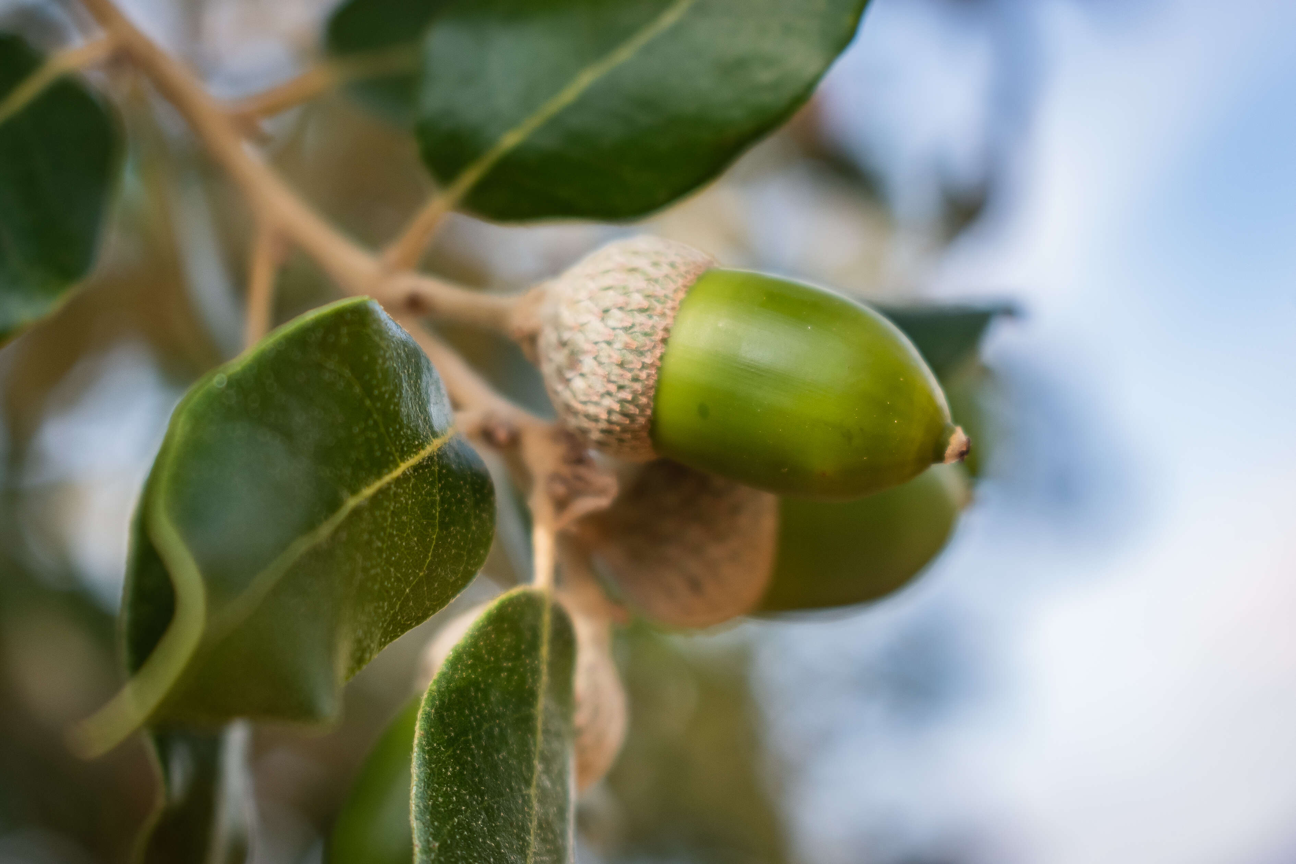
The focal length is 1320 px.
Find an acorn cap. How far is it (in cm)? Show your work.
Position in the image: (613, 337)
Edge pixels: (587, 438), (642, 236)
Apparent size = √((642 - 587)² + (438 - 236)²) = 209 px
Physical size ≈ 1.5 cm
Distance = focal length · physical size / apparent size = 1320 · 1.5 / 209 = 9.5 cm
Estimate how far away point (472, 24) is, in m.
0.11
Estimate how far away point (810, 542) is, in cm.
10.6
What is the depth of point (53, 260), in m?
0.10
